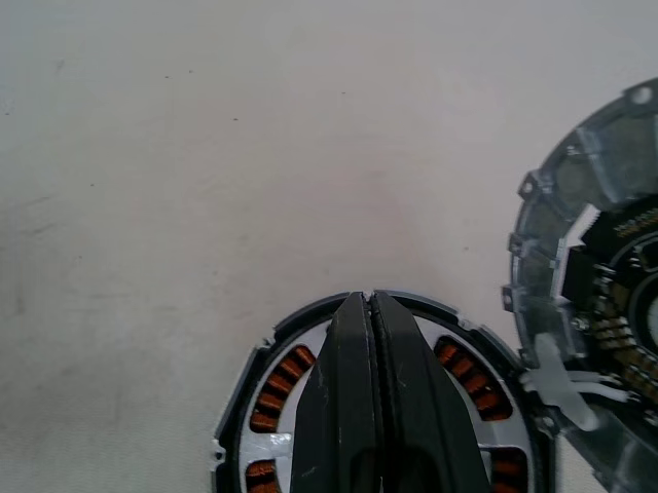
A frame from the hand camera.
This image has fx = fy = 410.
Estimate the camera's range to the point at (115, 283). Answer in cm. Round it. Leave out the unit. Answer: 17
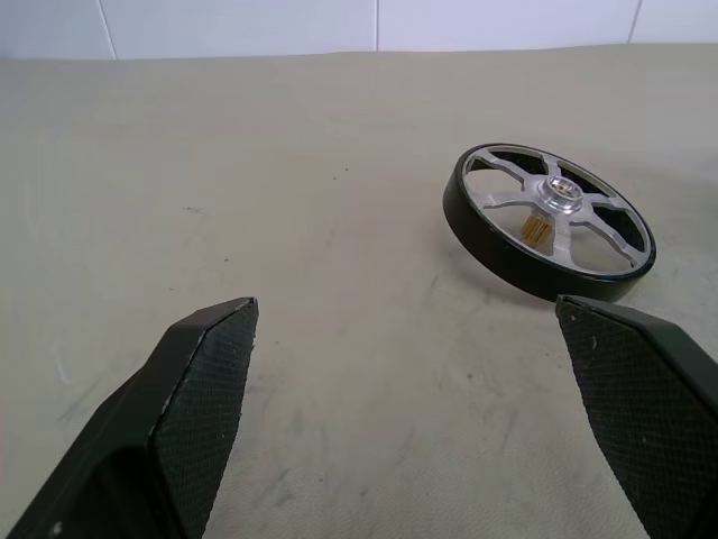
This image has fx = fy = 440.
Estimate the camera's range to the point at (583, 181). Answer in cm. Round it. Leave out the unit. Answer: 20
